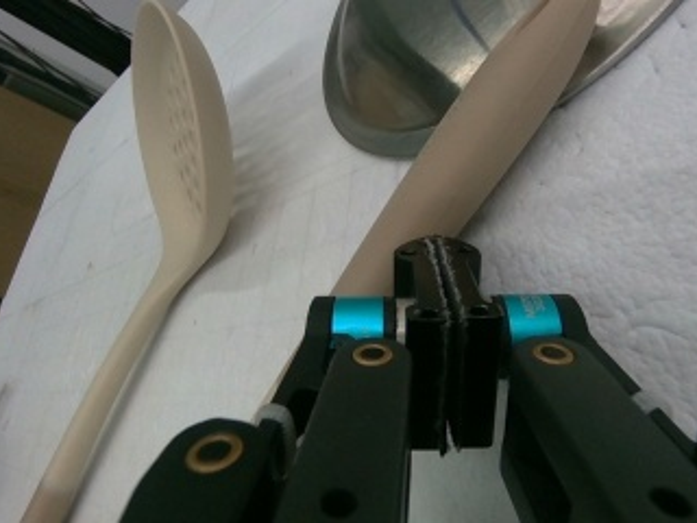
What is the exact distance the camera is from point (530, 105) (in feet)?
0.340

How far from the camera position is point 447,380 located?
0.252ft

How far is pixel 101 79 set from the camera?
1.444 m

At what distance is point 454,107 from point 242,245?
11.6 cm

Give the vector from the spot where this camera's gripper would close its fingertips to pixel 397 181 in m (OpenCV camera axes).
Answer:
(-0.003, -0.030, 0.027)

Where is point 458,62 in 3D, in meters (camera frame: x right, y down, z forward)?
(0.031, -0.056, 0.129)

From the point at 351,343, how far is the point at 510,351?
26 mm

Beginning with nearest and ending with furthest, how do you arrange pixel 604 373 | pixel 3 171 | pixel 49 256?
1. pixel 604 373
2. pixel 49 256
3. pixel 3 171

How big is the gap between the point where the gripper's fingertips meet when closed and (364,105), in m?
0.077

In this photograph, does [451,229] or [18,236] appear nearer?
[451,229]

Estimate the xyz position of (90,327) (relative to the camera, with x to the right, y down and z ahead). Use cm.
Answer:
(-15.6, 4.0, 30.0)

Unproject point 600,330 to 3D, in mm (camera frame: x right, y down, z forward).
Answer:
(49, 13, 88)

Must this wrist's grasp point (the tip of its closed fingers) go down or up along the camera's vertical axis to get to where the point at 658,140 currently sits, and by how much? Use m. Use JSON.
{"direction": "up", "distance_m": 0.030}

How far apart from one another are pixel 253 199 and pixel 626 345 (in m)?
0.155

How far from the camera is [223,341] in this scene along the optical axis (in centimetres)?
18.1

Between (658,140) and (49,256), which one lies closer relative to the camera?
(658,140)

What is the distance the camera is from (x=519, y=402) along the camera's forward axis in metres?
0.067

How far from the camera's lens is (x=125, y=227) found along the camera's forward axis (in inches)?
12.47

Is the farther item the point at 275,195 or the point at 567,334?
the point at 275,195

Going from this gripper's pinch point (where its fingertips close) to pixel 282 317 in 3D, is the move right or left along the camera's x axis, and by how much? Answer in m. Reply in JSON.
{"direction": "left", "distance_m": 0.039}

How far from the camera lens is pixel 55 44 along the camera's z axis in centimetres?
139.9

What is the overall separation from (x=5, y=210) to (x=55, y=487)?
1932 millimetres

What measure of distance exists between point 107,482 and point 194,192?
13.1cm

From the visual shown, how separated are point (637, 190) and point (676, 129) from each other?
0.014 meters

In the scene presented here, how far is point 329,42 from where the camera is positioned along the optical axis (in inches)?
7.46

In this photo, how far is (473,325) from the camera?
0.232 feet

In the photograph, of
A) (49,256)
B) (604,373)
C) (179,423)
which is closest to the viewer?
(604,373)
